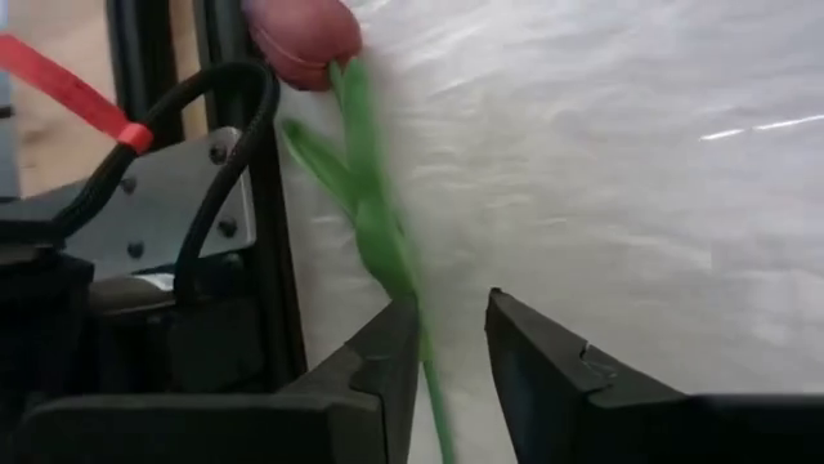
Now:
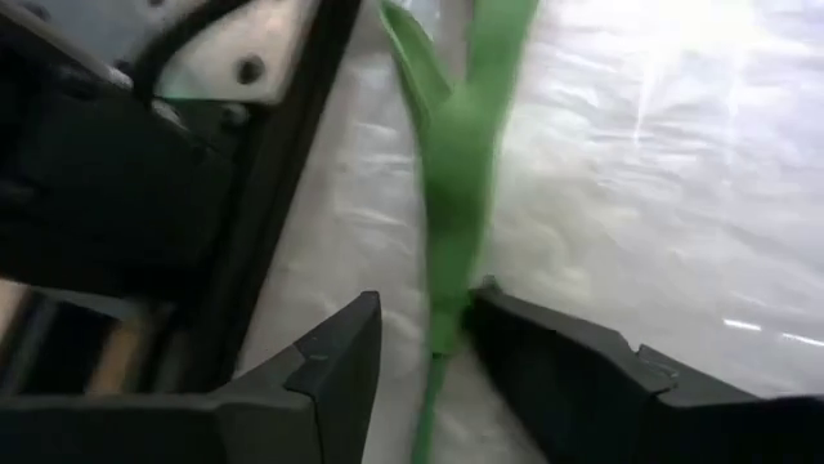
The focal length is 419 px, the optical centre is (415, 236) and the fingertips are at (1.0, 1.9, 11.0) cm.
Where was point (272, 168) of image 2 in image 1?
[274, 284]
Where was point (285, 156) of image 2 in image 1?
[278, 271]
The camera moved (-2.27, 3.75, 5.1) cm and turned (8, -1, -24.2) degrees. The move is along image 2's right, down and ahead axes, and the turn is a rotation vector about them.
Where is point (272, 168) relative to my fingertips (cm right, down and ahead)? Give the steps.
Same point in image 1: (274, 284)
Lens distortion: small
Corrected for the turn = (274, 284) rotated by (-8, 1, 24.2) degrees = (260, 280)
Parallax in y = 280 − 168 = 112 px
Pixels from centre = 280 − 236 = 44 px
Depth = (focal length × move down − pixels from centre × move ahead) ÷ parallax = (419 × 3.75 − 44 × 5.1) ÷ 112 = (1571.25 − 224.4) ÷ 112 = 1346.85 ÷ 112 = 12.0 cm
Right of the camera = (x − centre x) × depth ÷ focal length = (272 − 415) × 12.0 ÷ 419 = -4.1 cm
Down from the camera = (y − centre y) × depth ÷ focal length = (168 − 236) × 12.0 ÷ 419 = -1.9 cm
From the fingertips = (right, down, depth) − fingertips = (-4.1, -1.9, 12.0) − (1.0, 1.9, 11.0) = (-5.1, -3.8, 1.0) cm
Between the fingers? no
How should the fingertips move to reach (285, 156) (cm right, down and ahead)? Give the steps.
Same point in image 1: (278, 271)
Lens distortion: small
Corrected for the turn = (278, 271) rotated by (-8, 1, 24.2) degrees = (270, 270)
Parallax in y = 270 − 156 = 114 px
Pixels from centre = 270 − 236 = 34 px
Depth = (focal length × move down − pixels from centre × move ahead) ÷ parallax = (419 × 3.75 − 34 × 5.1) ÷ 114 = (1571.25 − 173.4) ÷ 114 = 1397.85 ÷ 114 = 12.3 cm
Right of the camera = (x − centre x) × depth ÷ focal length = (285 − 415) × 12.3 ÷ 419 = -3.8 cm
Down from the camera = (y − centre y) × depth ÷ focal length = (156 − 236) × 12.3 ÷ 419 = -2.3 cm
From the fingertips = (right, down, depth) − fingertips = (-3.8, -2.3, 12.3) − (1.0, 1.9, 11.0) = (-4.8, -4.2, 1.3) cm
Between the fingers? no
